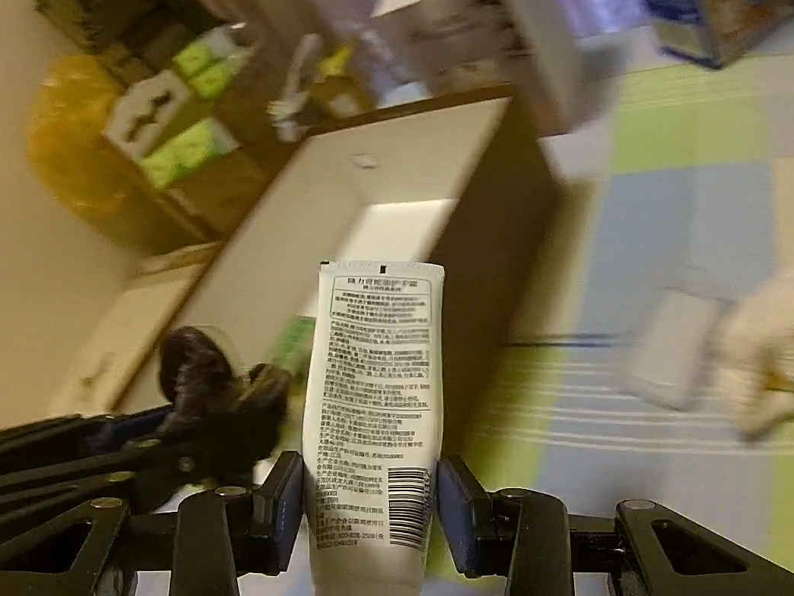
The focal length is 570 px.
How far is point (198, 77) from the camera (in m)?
1.422
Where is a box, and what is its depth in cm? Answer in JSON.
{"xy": [410, 171], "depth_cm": 52.6}
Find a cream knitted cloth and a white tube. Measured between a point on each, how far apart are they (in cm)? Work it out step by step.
Cream knitted cloth: at (789, 346), depth: about 22.4 cm
White tube: at (374, 383), depth: about 15.4 cm
Difference in the image plane: about 20.8 cm
Depth difference = 22.4 - 15.4 = 7.0 cm
Straight-line distance = sqrt(difference in the image plane^2 + depth difference^2) = sqrt(20.8^2 + 7.0^2) = 21.9 cm
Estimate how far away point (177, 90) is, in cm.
149.2
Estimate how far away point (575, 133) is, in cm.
49.4
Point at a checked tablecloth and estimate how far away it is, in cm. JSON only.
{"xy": [749, 171], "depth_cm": 35.0}
